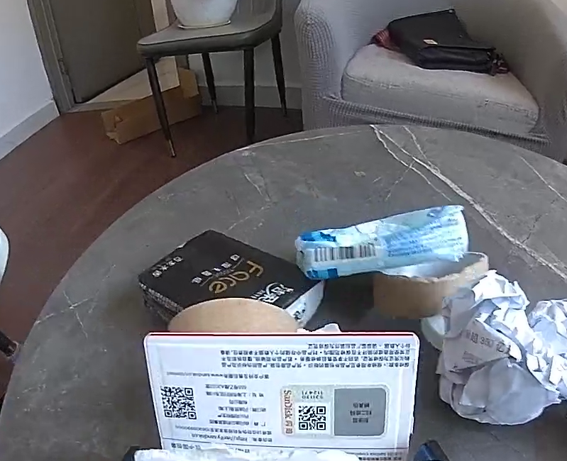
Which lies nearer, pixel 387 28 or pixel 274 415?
pixel 274 415

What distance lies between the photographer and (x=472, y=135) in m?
0.368

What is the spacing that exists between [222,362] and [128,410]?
3.47 inches

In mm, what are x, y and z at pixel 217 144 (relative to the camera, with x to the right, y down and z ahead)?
(-236, -321, 1564)

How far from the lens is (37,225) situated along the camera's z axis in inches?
50.13

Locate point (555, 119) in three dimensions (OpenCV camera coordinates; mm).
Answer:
(631, -301, 871)

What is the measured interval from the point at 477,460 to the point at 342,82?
3.241 ft

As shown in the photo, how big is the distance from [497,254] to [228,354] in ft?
0.631

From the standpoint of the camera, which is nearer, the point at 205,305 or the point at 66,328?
the point at 205,305

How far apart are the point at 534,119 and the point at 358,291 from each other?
93.6 centimetres

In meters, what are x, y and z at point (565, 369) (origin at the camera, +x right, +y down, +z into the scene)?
(0.111, 0.048, 0.138)

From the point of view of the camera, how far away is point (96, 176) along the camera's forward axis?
1.480 metres

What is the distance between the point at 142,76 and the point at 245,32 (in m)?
1.523

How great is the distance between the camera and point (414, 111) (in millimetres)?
987

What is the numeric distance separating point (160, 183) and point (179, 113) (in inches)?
19.58

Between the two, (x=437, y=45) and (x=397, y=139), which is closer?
(x=397, y=139)

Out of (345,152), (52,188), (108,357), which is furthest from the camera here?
(52,188)

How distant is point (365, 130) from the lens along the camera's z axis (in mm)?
370

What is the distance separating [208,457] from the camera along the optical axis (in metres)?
0.090

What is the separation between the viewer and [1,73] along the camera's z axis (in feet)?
5.689

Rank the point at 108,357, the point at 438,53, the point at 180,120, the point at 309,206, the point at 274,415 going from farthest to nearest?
the point at 180,120, the point at 438,53, the point at 309,206, the point at 108,357, the point at 274,415

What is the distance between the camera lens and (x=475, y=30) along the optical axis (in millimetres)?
1174

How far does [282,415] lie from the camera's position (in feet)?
0.358
